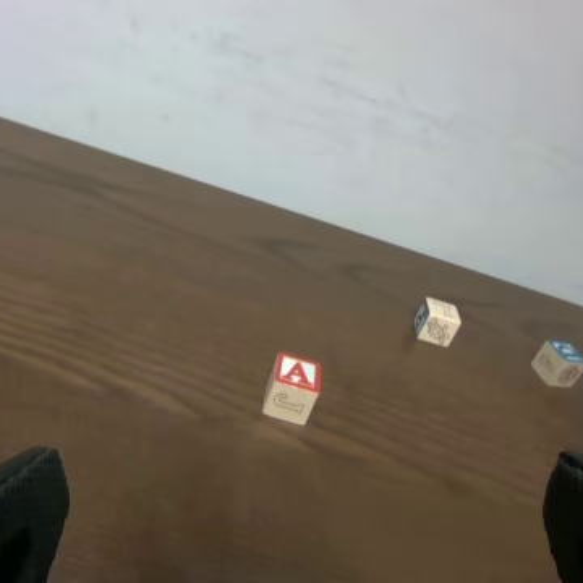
Q: Determine whether the white block located at (438,321) is narrower than 0.7 inches. Yes or no?
A: no
